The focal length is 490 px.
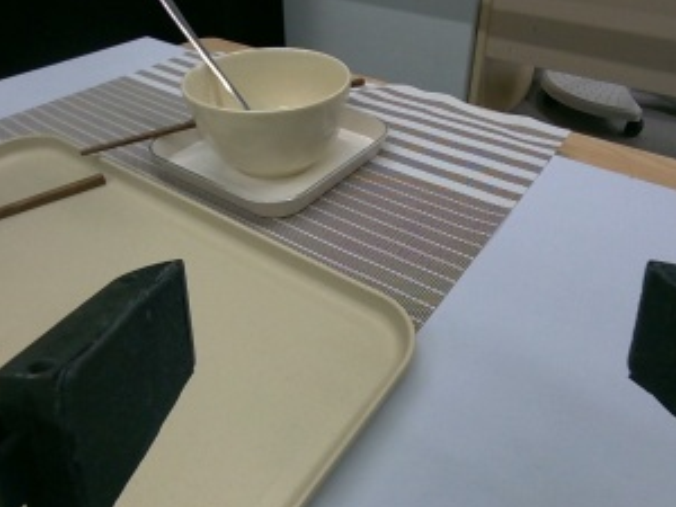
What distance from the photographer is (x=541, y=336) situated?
25.2 cm

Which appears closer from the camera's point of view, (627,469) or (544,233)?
(627,469)

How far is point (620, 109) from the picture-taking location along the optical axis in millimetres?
1600

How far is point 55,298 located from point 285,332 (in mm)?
134

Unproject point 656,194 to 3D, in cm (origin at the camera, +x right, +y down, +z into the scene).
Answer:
(23.6, -4.3, 34.6)

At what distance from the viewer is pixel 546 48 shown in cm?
132.1

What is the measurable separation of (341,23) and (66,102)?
1.266 metres

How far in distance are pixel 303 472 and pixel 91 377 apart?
6.24 inches

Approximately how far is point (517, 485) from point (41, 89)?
573mm

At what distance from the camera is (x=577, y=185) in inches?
14.09

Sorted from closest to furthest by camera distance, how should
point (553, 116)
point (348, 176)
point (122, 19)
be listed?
1. point (348, 176)
2. point (122, 19)
3. point (553, 116)

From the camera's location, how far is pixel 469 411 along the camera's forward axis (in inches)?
8.74

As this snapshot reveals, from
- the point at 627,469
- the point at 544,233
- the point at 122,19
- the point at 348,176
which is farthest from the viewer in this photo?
the point at 122,19

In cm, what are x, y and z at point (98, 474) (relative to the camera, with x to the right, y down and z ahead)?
(-3.0, 2.8, 6.4)

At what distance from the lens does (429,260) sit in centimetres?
30.1

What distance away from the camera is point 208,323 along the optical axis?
10.41 inches

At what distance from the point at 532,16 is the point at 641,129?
0.675 meters

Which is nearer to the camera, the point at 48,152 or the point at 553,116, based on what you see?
the point at 48,152

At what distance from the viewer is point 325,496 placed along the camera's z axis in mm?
196

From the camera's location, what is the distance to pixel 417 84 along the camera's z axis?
1557 mm

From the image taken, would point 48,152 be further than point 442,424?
Yes

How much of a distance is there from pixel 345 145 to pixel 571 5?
3.799ft

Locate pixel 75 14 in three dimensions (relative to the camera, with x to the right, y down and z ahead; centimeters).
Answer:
(-58.4, -53.3, 111.6)
